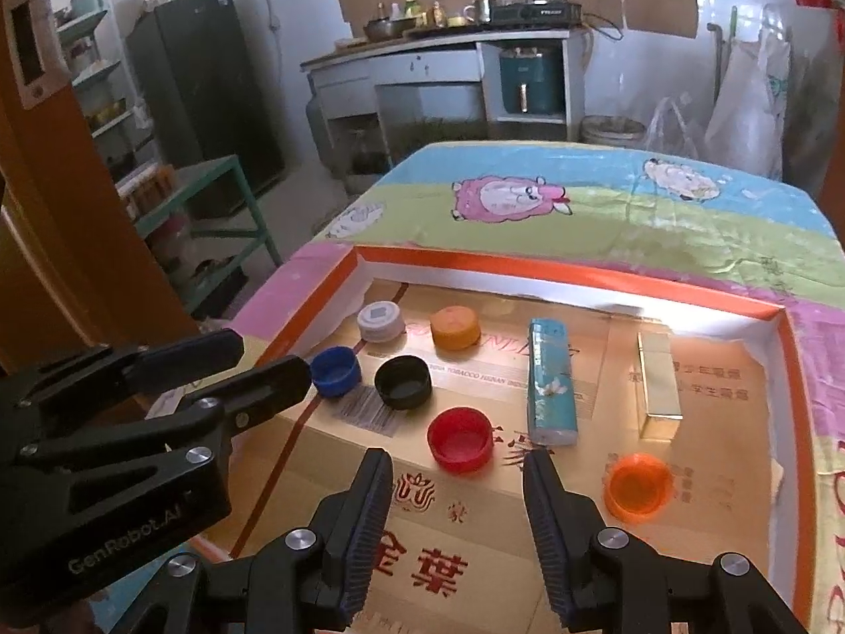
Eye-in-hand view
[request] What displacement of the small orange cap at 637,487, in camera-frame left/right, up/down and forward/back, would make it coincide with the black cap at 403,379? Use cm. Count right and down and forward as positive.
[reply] [-10.8, -4.5, +5.8]
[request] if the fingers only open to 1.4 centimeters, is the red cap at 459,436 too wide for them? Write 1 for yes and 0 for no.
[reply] 1
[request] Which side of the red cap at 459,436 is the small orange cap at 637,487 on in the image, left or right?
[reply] right
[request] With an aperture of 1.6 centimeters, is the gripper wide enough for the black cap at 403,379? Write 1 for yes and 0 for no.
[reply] 0
